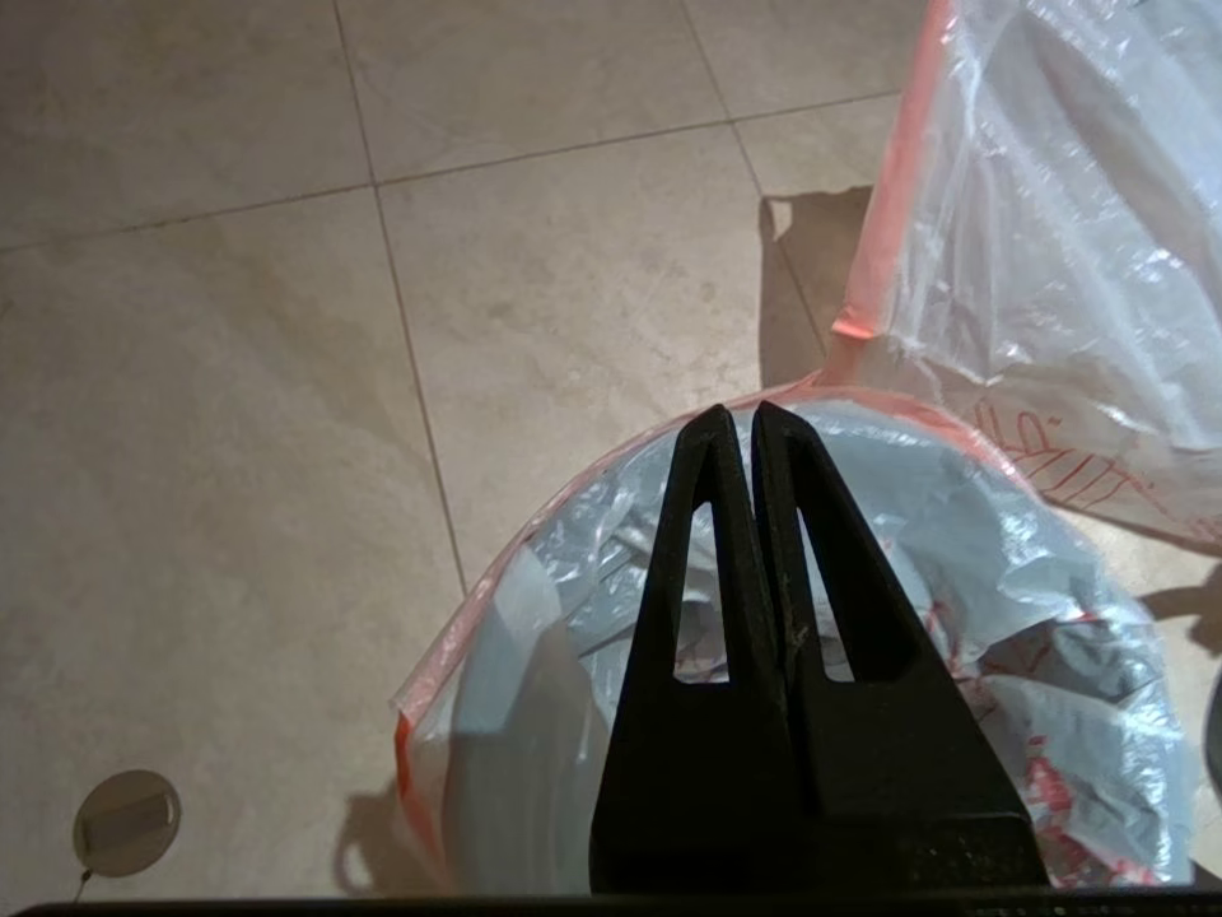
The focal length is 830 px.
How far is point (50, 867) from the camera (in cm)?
49.2
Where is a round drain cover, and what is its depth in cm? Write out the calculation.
Location: (129, 817)
Opposite edges: (92, 790), (159, 857)
Size in the image = √((159 − 92)² + (857 − 790)²) = 95 px
True size ≈ 6.0 cm
Depth = focal length × true size ÷ size in the image = 830 × 6.0 ÷ 95 = 52.4 cm
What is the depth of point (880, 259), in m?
0.454
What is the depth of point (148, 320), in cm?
62.5
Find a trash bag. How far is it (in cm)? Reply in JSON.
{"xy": [1108, 294], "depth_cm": 44.7}
